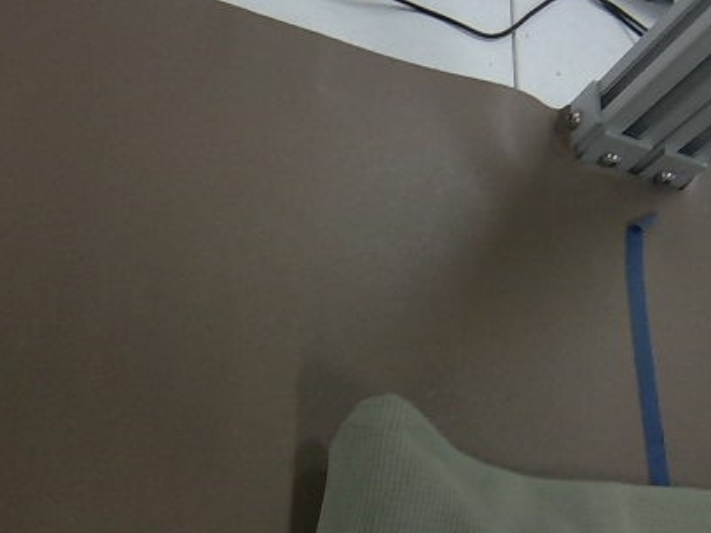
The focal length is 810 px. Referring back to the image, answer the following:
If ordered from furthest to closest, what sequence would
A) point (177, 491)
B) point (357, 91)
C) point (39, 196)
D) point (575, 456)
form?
point (357, 91), point (575, 456), point (39, 196), point (177, 491)

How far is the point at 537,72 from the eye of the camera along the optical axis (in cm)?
57.8

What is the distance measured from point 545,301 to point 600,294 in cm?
3.1

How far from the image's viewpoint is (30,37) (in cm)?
31.1

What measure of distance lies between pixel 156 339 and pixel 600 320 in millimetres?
190

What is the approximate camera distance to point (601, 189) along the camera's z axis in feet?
1.277

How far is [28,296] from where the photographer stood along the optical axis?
268 mm

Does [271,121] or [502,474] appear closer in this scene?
[502,474]

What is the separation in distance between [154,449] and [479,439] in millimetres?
120

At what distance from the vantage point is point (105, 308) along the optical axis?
0.904 feet

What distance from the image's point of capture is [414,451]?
27.3cm

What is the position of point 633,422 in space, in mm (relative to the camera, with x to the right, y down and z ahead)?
(116, 65, 335)

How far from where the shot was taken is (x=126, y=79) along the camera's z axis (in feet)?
1.046

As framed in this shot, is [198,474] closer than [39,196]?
Yes

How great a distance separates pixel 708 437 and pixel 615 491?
2.45 inches

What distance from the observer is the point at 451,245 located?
0.341 meters

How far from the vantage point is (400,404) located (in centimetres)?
27.3

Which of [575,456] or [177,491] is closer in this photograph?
[177,491]

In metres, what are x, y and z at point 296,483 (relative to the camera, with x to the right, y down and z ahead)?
(-0.020, 0.073, 0.273)

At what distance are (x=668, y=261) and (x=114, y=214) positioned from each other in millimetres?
254

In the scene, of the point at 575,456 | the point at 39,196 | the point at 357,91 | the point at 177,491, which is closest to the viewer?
the point at 177,491

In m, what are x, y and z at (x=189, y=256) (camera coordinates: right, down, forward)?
(-0.060, -0.004, 0.295)

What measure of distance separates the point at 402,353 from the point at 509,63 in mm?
329
